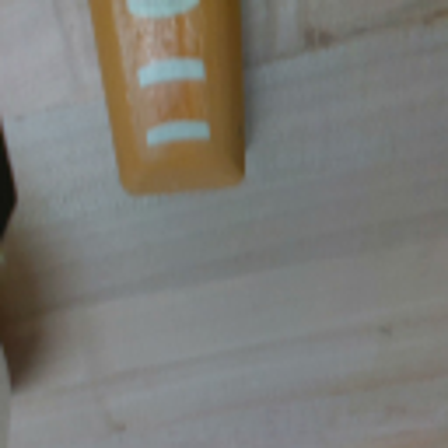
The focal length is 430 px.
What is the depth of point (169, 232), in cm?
18.8
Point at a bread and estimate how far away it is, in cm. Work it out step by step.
Location: (173, 92)
Opposite edges: (107, 98), (244, 92)
Size in pixels = √((244 − 107)² + (98 − 92)²) = 137 px
Physical size ≈ 4.4 cm
Depth = focal length × physical size / size in pixels = 430 × 4.4 / 137 = 13.8 cm
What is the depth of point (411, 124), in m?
0.168
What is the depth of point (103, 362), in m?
0.220
